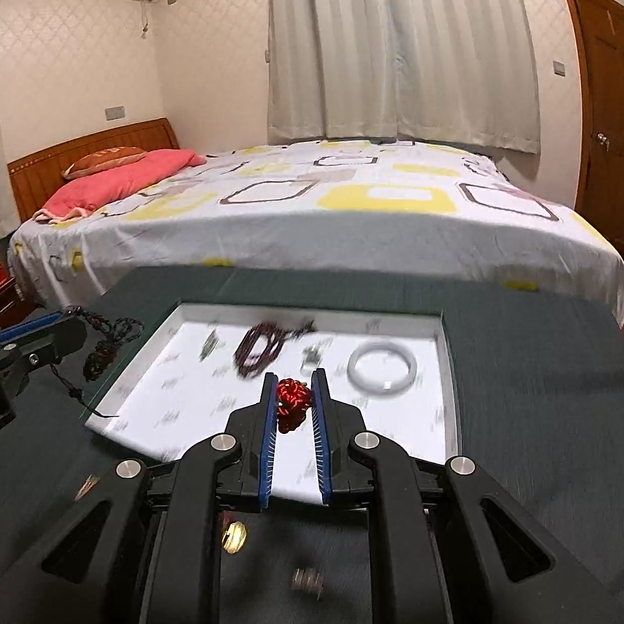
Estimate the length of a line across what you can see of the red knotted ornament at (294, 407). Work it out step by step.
Physical size ≈ 2.2 cm
Edge pixels: (294, 379), (294, 430)
Apparent size = 430 - 379 = 51 px
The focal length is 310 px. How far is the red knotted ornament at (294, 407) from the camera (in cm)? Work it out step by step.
Depth = focal length · physical size / apparent size = 310 · 2.2 / 51 = 13.4 cm
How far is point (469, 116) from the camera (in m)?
1.256
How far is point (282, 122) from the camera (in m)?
1.659
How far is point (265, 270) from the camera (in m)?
0.546
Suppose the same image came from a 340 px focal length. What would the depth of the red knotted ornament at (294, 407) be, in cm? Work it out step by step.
Depth = focal length · physical size / apparent size = 340 · 2.2 / 51 = 14.7 cm
